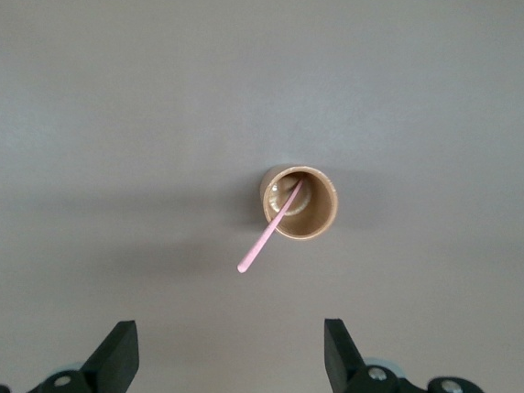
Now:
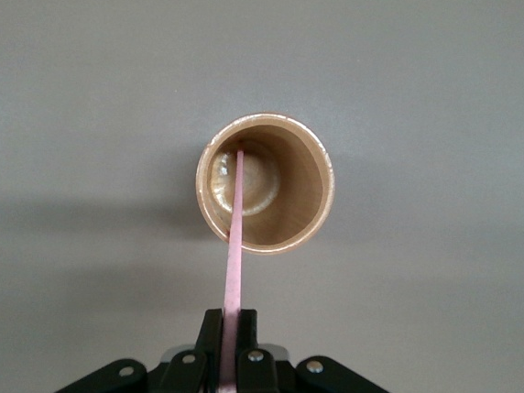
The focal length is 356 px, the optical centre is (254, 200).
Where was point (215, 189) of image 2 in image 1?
[270, 200]
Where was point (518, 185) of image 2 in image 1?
[484, 182]
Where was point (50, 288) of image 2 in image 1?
[173, 266]
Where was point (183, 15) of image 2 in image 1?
[242, 91]
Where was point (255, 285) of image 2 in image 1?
[298, 259]
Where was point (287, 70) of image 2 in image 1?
[311, 118]
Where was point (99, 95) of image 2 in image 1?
[194, 146]
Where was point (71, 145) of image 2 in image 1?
[180, 178]
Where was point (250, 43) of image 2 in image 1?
[286, 104]
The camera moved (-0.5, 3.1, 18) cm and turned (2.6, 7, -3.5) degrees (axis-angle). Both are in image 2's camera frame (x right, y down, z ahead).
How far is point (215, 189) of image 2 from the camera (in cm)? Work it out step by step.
Same point in image 1: (270, 200)
Lens distortion: small
Corrected for the turn = (270, 200) rotated by (-2.6, -7, 3.5) degrees = (226, 216)
Parallax in y = 216 - 189 = 27 px
Pixels from centre = 216 - 200 = 16 px
Depth = (focal length × move down - pixels from centre × move ahead) / parallax = (356 × 3.1 - 16 × 18) / 27 = (1103.6 - 288) / 27 = 815.6 / 27 = 30.2 cm
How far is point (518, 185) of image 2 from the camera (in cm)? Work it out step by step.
Same point in image 1: (484, 182)
Lens distortion: small
Corrected for the turn = (484, 182) rotated by (-2.6, -7, 3.5) degrees = (427, 211)
Parallax in x = 427 - 518 = -91 px
Pixels from centre = 427 - 254 = 173 px
Depth = (focal length × move right - pixels from centre × move ahead) / parallax = (356 × (-0.5) - 173 × 18) / (-91) = (-178 - 3114) / (-91) = -3292 / (-91) = 36.2 cm
